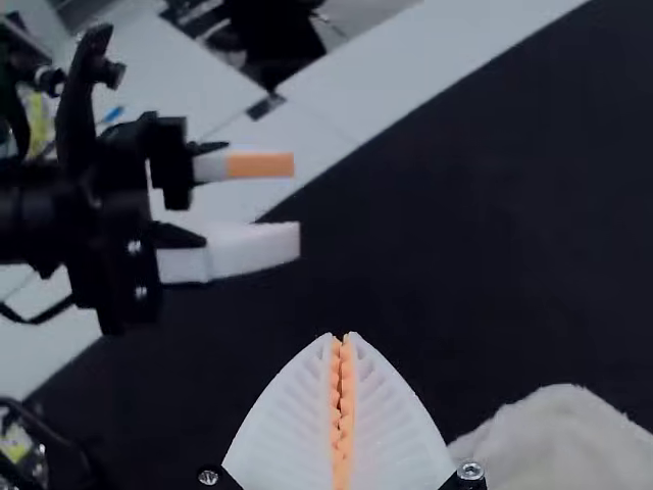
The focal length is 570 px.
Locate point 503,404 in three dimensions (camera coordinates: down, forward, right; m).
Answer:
(0.076, 0.269, 0.087)

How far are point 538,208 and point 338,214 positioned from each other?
0.151m

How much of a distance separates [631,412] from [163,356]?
1.033 ft

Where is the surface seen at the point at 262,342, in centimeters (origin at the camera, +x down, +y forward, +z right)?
(5.6, 36.6, -4.7)

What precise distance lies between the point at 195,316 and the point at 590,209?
0.290m

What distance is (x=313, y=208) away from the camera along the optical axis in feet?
1.440

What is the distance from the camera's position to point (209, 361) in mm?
371

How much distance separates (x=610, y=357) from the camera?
0.852ft

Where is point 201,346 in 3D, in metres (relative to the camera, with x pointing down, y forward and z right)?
(0.063, 0.383, -0.093)

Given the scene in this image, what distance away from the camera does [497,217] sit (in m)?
0.364

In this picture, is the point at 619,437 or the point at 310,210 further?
the point at 310,210

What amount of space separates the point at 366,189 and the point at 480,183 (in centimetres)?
9.0

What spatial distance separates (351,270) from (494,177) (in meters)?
0.125

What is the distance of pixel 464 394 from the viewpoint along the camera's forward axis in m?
0.283

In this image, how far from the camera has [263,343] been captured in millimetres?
366

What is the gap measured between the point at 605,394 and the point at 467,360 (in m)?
0.083

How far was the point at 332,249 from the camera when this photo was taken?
0.402m

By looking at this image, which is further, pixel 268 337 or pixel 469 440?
pixel 268 337

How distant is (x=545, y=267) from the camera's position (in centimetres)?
32.0

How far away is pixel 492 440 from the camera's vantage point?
0.252 metres
